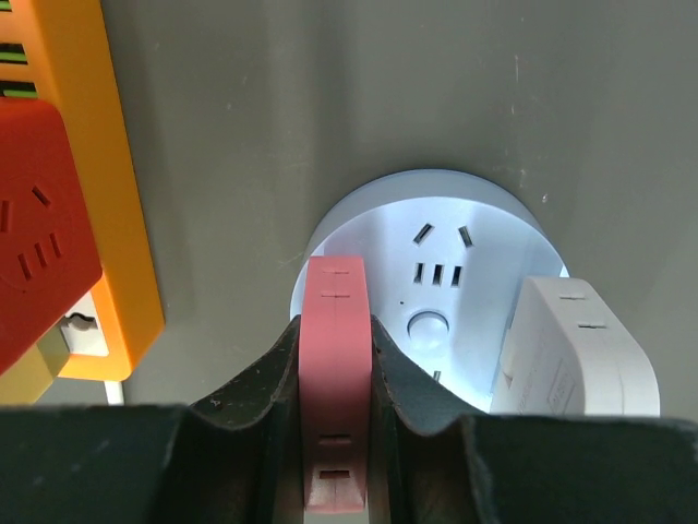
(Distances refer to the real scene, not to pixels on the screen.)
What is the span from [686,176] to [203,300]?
196 mm

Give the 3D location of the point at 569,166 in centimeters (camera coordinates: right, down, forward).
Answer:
(7.9, -3.5, 15.2)

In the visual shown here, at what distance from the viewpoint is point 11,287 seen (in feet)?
0.34

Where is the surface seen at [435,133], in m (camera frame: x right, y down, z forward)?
(0.030, -0.046, 0.149)

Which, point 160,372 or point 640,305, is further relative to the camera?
point 160,372

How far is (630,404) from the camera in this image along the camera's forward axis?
93 mm

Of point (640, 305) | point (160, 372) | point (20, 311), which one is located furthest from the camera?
point (160, 372)

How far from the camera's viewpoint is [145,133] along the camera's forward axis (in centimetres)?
15.4

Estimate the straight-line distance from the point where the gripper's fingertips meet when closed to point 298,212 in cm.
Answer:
4.7

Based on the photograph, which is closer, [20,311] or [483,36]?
[20,311]

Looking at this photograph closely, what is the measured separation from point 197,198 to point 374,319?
0.09 metres

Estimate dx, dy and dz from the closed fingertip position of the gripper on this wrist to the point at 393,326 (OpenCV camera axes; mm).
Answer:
(20, 2, 6)

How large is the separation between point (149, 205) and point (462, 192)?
119 millimetres

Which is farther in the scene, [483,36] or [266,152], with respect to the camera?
[266,152]

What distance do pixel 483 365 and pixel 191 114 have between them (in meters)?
0.14

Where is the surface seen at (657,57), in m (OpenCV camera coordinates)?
(0.097, -0.066, 0.133)

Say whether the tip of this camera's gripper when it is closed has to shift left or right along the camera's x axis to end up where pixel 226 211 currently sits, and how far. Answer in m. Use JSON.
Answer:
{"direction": "left", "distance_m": 0.044}

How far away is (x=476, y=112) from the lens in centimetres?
14.5

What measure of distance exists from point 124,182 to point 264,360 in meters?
0.10

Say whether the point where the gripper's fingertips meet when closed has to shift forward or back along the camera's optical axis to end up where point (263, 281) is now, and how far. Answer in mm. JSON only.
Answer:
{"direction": "forward", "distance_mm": 34}

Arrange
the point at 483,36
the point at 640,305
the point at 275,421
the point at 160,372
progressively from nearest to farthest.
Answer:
the point at 275,421
the point at 483,36
the point at 640,305
the point at 160,372

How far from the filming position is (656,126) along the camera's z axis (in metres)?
0.14

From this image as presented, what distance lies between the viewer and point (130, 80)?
14.5cm

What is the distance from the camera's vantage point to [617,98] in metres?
0.14

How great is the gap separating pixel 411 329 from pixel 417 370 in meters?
0.06

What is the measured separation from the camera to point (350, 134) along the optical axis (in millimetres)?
150

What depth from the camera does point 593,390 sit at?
0.10m
